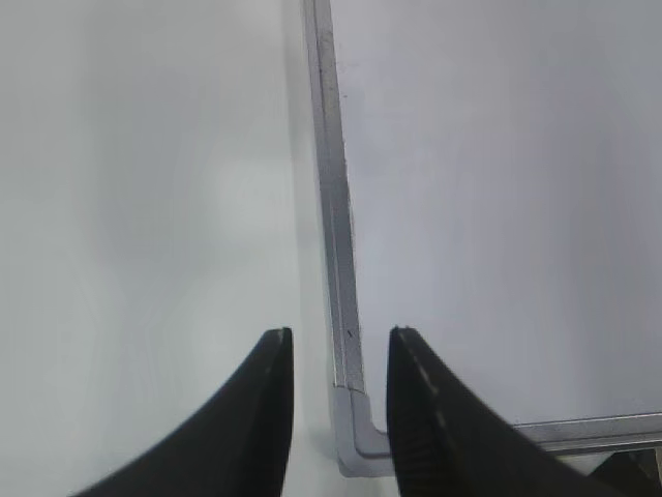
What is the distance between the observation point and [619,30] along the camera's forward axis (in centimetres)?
34.0

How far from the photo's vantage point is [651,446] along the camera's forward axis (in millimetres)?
290

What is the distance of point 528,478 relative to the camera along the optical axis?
0.212 feet

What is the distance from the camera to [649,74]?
1.098 ft

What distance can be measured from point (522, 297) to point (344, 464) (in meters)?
0.142

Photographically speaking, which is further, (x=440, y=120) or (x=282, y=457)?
(x=440, y=120)

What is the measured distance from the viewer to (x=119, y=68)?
33.1cm

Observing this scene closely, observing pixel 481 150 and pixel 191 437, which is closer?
pixel 191 437

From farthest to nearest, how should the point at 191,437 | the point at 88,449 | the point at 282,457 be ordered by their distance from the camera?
the point at 88,449 → the point at 282,457 → the point at 191,437

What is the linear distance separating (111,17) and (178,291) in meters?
0.187

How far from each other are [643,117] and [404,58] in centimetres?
15.7

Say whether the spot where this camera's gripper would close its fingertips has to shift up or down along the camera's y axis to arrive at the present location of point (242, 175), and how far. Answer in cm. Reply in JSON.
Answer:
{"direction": "up", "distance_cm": 7.1}

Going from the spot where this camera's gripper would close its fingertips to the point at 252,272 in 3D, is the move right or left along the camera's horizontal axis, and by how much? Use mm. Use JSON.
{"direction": "left", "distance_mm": 50}

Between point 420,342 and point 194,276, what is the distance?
0.740 ft

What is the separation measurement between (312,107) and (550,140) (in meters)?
0.153

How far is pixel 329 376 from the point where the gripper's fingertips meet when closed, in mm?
187

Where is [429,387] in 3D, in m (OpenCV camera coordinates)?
(0.017, 0.027, 0.089)

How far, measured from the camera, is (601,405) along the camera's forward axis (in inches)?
11.76

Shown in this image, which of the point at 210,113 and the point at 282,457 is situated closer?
the point at 282,457

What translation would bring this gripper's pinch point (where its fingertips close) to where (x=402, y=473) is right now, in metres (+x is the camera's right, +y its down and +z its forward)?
(0.011, 0.012, -0.019)

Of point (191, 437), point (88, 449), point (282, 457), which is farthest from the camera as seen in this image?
point (88, 449)

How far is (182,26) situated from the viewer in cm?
33.7

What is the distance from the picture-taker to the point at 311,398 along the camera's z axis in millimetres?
298

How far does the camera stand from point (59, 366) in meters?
0.299

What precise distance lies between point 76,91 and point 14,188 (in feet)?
0.235

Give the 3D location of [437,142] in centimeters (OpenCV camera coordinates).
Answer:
(6.8, -5.7, 32.5)

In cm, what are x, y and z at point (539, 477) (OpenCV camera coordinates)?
(2.6, 3.1, 6.5)
